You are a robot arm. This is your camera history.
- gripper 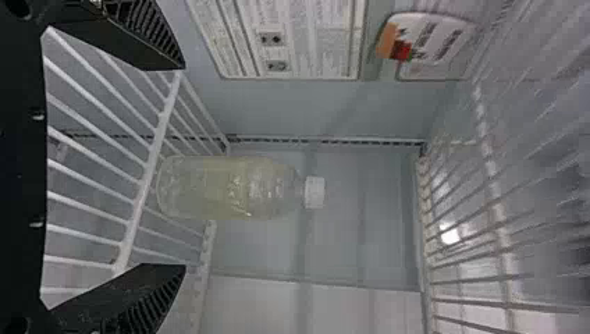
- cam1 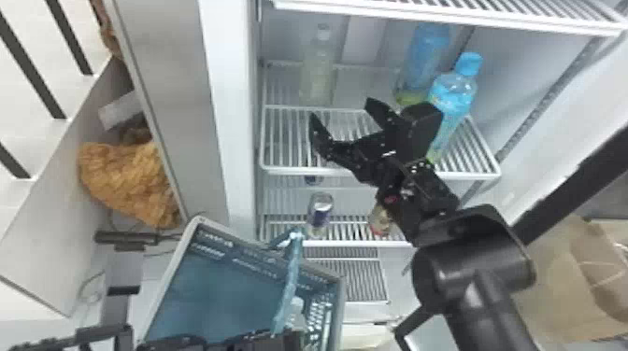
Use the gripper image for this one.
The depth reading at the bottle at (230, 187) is twenty-six centimetres.
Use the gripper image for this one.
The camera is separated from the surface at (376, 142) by forty-two centimetres.
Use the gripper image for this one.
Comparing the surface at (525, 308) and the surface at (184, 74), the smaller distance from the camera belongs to the surface at (525, 308).
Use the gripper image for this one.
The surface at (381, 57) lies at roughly twenty-seven centimetres from the camera.
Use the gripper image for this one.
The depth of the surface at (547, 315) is thirty-three centimetres.
